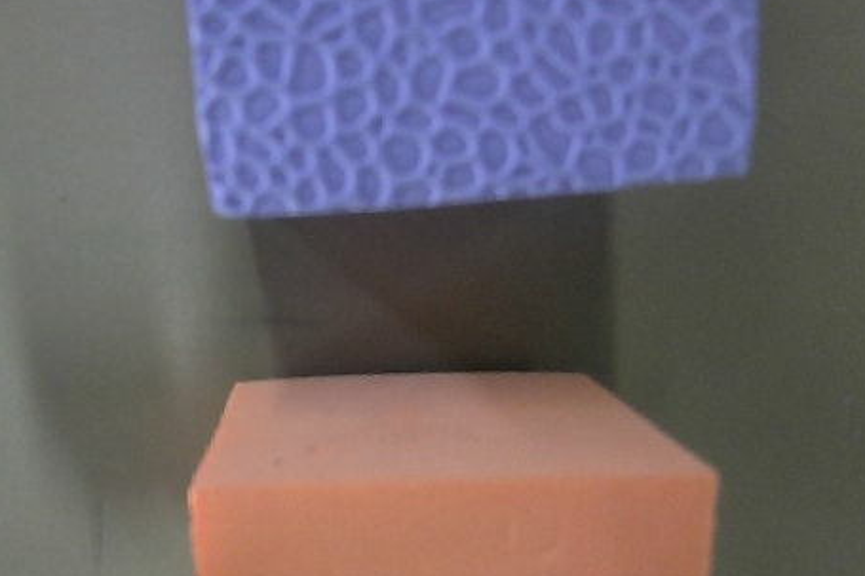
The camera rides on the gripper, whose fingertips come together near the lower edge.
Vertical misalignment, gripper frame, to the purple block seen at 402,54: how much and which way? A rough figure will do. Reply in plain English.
Looking through the wrist camera, the vertical separation between the gripper's forward line and the purple block seen at 402,54 is 8 centimetres up.

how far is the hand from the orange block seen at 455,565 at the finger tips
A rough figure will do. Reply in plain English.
Right now, the orange block seen at 455,565 is 5 centimetres from the gripper tips.

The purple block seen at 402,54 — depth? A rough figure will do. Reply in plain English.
In this image, the depth of the purple block seen at 402,54 is roughly 9 centimetres.

